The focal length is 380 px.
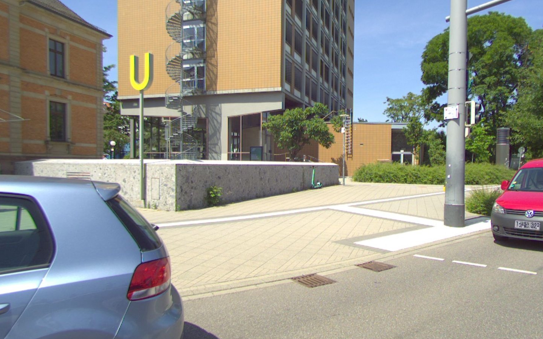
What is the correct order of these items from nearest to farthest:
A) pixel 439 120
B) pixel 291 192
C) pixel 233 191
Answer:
pixel 233 191 → pixel 291 192 → pixel 439 120

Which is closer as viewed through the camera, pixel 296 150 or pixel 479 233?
pixel 479 233

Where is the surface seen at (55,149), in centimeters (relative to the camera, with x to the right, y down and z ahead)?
(-1471, -132, 2644)

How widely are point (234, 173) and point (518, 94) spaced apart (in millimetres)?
13517

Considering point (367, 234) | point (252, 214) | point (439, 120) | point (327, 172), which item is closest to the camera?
point (367, 234)

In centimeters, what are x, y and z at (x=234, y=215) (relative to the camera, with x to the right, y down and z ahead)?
(-98, 121, 1023)

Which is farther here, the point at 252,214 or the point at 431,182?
the point at 431,182

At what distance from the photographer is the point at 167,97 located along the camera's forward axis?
3787 cm

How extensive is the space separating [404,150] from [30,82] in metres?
29.7

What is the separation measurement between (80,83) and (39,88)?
3.26m

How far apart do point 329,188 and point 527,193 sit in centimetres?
1216

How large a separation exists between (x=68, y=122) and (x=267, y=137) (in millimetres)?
17400

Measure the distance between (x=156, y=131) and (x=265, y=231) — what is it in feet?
170

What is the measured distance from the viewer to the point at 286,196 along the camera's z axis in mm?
15181

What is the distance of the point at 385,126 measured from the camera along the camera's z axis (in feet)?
114

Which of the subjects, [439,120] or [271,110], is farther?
[439,120]

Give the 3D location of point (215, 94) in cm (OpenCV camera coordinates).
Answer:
(-527, -679, 3591)

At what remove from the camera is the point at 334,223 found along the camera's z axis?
9347mm

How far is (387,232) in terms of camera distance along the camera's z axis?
27.7 ft

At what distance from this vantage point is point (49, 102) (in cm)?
2633

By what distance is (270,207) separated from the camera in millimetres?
11834

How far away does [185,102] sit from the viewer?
36977 millimetres

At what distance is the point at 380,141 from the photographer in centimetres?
3478
